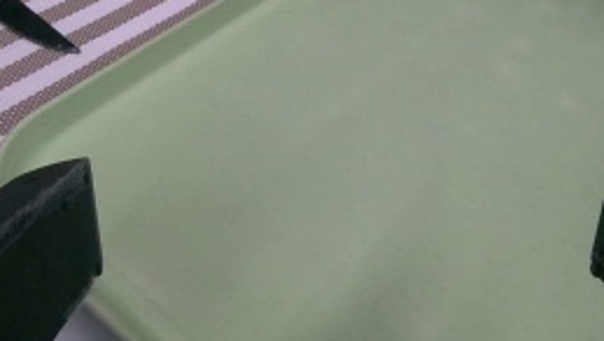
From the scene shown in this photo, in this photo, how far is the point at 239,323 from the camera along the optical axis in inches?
6.33

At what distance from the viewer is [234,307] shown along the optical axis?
164 millimetres

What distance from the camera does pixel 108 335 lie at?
0.513ft

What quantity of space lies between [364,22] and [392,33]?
1.6 centimetres

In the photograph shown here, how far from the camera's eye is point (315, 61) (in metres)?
0.24

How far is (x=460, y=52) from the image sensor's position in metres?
0.25

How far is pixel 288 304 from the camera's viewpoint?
166 millimetres

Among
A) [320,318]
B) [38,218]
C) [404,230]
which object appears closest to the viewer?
[38,218]

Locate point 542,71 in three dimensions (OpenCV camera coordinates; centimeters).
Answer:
(12.1, -5.0, 25.1)

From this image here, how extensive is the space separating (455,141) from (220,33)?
12.0 centimetres

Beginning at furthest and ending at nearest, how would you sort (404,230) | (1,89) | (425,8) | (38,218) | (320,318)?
(425,8), (1,89), (404,230), (320,318), (38,218)

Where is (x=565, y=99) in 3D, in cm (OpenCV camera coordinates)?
(12.6, -3.4, 24.0)

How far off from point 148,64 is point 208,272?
3.90 inches

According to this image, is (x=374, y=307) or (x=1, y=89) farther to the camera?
(x=1, y=89)

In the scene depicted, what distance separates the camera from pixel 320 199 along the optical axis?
0.629 ft

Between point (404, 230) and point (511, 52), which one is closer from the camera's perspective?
point (404, 230)

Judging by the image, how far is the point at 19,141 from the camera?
185 mm

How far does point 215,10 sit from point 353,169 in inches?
4.06

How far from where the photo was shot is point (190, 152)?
19.8 cm

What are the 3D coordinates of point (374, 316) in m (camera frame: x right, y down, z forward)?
(0.023, 0.047, 0.167)

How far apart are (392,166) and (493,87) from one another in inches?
2.97

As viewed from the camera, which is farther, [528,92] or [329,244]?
[528,92]

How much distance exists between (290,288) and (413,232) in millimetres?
51
